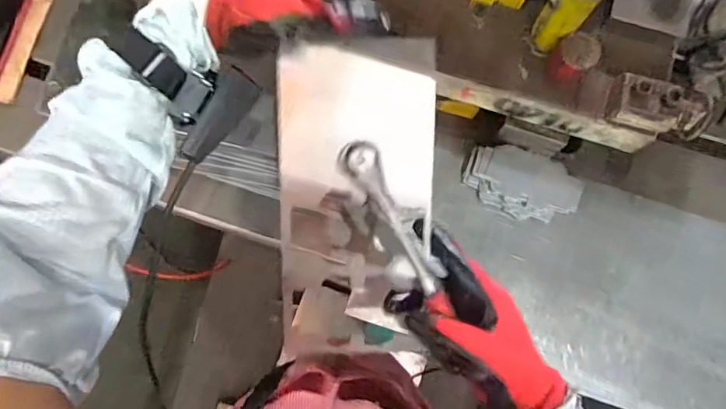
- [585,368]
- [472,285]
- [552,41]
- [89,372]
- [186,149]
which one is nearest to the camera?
[89,372]

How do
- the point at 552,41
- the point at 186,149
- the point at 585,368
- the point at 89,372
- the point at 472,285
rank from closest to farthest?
the point at 89,372 < the point at 186,149 < the point at 472,285 < the point at 552,41 < the point at 585,368

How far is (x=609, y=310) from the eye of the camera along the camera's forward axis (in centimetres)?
61.9

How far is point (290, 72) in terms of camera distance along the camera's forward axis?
37.8 cm

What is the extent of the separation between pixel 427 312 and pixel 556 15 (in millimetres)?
315

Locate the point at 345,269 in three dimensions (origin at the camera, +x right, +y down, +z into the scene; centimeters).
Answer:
(-1.4, 5.3, 40.2)

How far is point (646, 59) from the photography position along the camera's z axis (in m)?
0.53

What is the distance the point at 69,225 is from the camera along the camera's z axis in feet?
0.97

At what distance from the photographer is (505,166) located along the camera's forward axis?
2.055 ft

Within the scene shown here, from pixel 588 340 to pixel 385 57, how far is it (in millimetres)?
447

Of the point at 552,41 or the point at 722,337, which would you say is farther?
the point at 722,337

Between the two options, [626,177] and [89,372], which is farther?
[626,177]

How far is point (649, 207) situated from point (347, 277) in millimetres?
436

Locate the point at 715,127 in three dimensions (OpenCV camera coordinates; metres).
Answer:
(0.483, -0.106, 0.676)

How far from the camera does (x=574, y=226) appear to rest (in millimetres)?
617

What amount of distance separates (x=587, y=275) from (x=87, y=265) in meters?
0.55

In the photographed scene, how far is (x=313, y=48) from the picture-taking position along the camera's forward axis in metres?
0.38

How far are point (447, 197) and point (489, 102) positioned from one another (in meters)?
0.15

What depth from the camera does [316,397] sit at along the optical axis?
537 millimetres

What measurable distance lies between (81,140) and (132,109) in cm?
3.6

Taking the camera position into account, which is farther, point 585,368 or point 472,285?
point 585,368

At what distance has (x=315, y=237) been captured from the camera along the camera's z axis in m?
0.64

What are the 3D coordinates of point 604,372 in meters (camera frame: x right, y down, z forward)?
(0.295, 0.205, 0.602)
